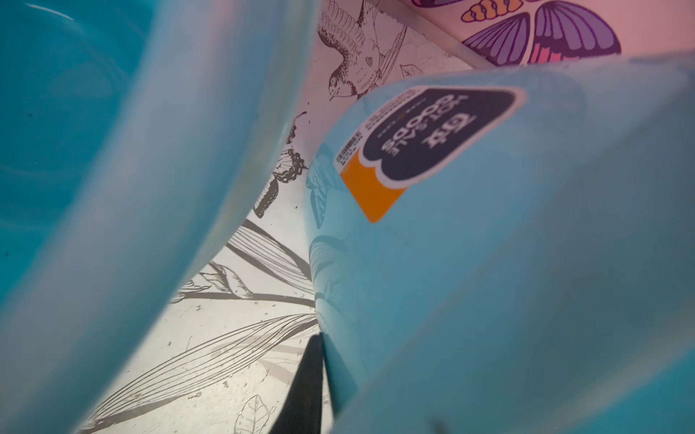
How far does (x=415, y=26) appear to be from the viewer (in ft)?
0.849

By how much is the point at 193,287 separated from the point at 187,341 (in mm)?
41

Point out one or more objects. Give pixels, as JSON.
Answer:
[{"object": "stickered outer wall", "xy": [433, 244]}]

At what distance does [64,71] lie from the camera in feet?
0.493

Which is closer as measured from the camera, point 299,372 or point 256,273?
point 299,372

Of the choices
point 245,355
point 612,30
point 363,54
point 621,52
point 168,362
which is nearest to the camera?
point 168,362

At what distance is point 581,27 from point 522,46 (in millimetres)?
51

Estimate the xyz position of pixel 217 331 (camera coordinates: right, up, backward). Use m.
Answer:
(-0.098, -0.092, -0.201)

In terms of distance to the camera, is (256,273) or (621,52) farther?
(621,52)

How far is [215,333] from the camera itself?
20.1 cm

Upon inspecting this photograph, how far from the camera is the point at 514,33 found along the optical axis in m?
0.282

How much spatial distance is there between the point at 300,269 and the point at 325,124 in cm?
12.8

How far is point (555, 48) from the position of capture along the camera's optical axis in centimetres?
29.6

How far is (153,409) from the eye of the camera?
187 millimetres

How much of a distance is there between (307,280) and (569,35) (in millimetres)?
387

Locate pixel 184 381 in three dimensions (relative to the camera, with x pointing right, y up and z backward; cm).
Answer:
(-12.1, -12.6, -19.4)

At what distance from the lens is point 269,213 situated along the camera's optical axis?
0.694ft

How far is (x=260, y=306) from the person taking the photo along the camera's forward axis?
21.4 centimetres
